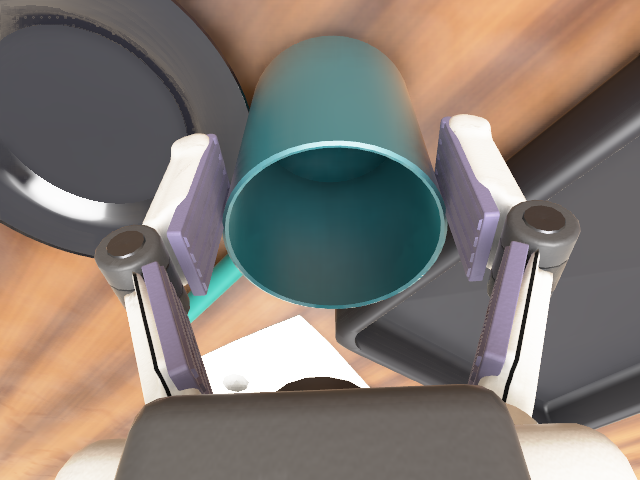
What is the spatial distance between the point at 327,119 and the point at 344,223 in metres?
0.076

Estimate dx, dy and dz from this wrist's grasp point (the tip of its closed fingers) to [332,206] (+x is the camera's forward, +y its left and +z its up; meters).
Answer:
(0.071, -0.003, -0.004)

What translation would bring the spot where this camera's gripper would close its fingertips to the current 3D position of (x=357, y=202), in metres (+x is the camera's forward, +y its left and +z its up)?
(0.069, -0.014, -0.002)

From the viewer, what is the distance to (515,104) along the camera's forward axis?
0.206 meters

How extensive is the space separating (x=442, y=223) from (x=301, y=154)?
9.3 cm

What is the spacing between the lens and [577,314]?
297 mm

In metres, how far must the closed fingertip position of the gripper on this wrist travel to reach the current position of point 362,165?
0.082

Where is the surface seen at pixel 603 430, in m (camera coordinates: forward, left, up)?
(0.428, -0.271, -0.182)

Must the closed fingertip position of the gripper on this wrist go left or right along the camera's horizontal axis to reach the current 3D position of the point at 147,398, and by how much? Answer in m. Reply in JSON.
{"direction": "left", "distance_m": 0.035}

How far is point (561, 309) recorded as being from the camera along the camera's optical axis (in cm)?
29.4

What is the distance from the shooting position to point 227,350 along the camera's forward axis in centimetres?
34.4

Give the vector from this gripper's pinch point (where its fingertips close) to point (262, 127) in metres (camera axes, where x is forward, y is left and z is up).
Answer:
(0.004, 0.021, 0.016)

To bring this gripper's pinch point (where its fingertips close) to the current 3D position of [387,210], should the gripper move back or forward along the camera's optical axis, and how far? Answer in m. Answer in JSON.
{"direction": "forward", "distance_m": 0.053}

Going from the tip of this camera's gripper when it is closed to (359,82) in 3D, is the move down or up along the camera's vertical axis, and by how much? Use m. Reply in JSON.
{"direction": "up", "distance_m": 0.032}

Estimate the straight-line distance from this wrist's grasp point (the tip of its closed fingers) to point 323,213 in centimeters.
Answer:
6.7

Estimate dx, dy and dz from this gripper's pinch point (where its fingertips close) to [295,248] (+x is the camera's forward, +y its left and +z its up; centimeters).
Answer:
(4.5, 1.3, -2.2)

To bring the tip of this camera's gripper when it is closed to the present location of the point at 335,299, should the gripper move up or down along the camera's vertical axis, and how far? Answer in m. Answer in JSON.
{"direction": "down", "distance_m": 0.041}

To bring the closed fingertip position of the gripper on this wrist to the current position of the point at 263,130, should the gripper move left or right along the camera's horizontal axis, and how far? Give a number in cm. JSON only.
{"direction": "left", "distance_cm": 2.0}

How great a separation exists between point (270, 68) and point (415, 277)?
0.324 feet

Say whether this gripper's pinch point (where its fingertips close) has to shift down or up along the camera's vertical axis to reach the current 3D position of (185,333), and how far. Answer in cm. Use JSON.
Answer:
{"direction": "down", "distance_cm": 3.8}
